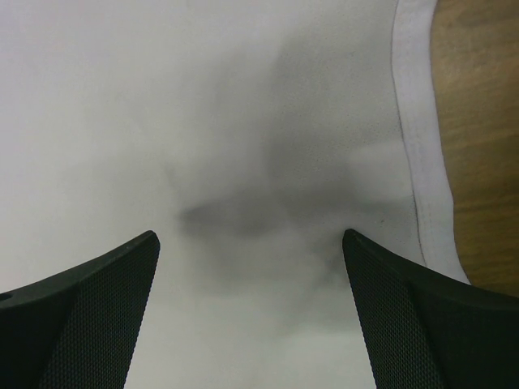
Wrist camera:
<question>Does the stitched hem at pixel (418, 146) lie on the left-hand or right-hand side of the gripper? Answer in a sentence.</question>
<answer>In this image, the stitched hem at pixel (418, 146) sits on the gripper's right.</answer>
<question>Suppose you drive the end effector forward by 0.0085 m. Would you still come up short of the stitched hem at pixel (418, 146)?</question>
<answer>Yes</answer>
